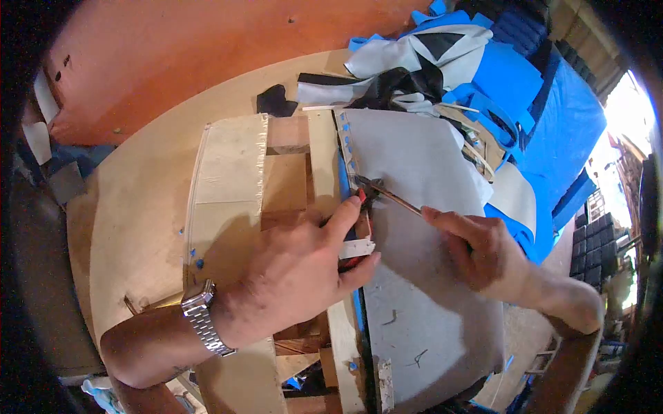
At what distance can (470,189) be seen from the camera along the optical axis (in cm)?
25.5

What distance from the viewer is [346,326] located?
0.583 feet

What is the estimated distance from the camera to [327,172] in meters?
0.239

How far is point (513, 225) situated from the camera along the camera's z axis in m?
1.505

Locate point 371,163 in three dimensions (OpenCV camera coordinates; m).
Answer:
(0.042, -0.050, 0.242)

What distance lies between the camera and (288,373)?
45.6cm

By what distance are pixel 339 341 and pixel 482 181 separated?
3.270ft

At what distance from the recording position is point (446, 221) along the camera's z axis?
6.91 inches

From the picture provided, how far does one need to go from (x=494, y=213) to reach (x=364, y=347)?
1808mm

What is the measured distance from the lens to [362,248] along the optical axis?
17.9cm

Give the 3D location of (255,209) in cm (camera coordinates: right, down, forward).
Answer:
(-8.3, 0.4, 21.0)

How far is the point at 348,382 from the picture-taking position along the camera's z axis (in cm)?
15.3

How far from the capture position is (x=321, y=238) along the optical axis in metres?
0.163

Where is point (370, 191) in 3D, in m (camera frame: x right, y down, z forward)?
(0.038, -0.016, 0.229)
